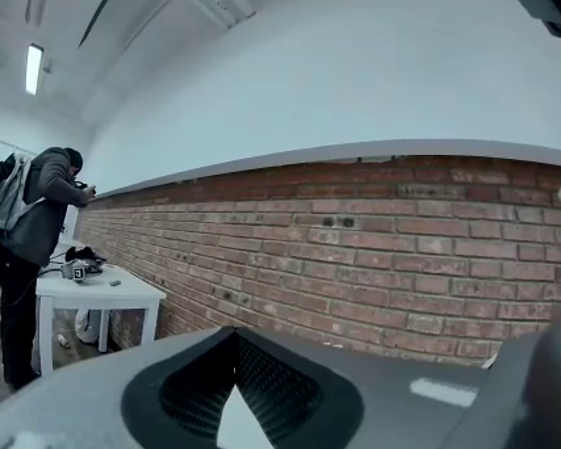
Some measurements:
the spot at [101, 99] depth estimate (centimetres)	194
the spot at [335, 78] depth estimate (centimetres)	67
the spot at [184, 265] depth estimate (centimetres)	91
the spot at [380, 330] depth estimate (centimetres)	55
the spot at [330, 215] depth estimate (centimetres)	70
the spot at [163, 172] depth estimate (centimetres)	97
